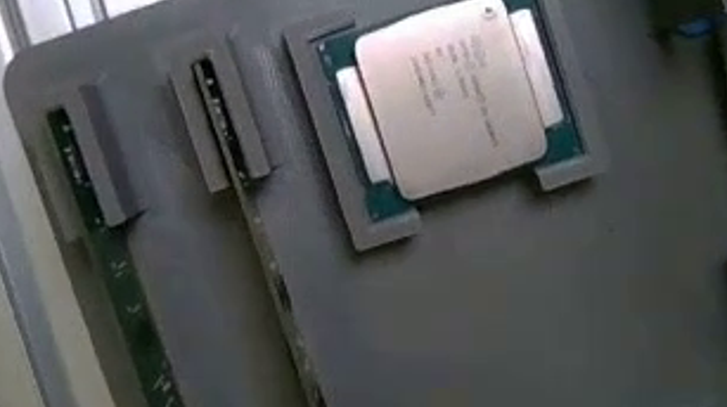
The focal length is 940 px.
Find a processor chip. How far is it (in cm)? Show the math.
Location: (448, 91)
Endpoints: (426, 13), (477, 180)
Size in pixels = √((477 - 426)² + (180 - 13)²) = 175 px
Physical size ≈ 4.2 cm
Depth = focal length · physical size / size in pixels = 940 · 4.2 / 175 = 22.6 cm
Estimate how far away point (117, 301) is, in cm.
22.2
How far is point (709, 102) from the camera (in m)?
0.233
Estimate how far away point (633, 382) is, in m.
0.239
